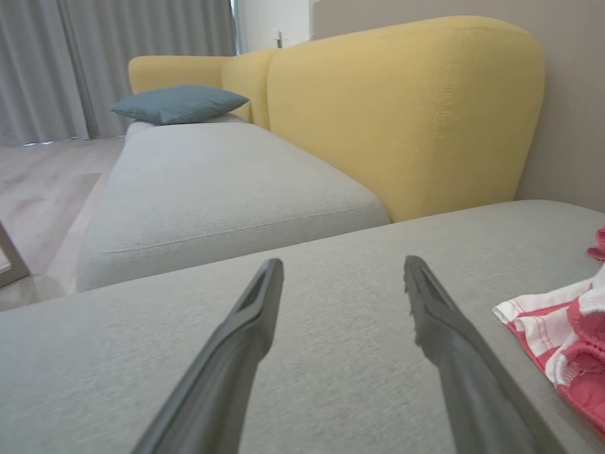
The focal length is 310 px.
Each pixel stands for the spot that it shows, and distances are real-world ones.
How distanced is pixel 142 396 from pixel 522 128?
75.1 centimetres

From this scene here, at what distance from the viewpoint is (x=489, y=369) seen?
58 mm

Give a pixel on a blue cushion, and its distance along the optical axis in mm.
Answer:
(181, 103), 1488 mm

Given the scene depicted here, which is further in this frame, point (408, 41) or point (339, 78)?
point (339, 78)

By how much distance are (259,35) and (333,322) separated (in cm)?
275.8

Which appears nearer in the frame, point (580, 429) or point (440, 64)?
point (580, 429)

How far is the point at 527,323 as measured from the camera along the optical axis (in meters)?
0.21

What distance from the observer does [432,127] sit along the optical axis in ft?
1.80

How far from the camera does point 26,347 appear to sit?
0.839 ft

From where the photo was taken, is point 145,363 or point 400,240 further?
point 400,240

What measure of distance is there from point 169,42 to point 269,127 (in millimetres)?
2303

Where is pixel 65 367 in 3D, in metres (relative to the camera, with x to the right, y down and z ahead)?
(-0.170, 0.101, 0.231)

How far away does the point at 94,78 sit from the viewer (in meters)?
3.01

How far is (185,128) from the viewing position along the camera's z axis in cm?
128.0

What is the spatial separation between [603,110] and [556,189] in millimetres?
174

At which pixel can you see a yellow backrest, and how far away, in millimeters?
(404,113), 595 millimeters

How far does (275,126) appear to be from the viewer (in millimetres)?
1419

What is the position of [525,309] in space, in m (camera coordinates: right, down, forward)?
(0.181, 0.068, 0.226)

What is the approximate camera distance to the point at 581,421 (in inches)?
6.20
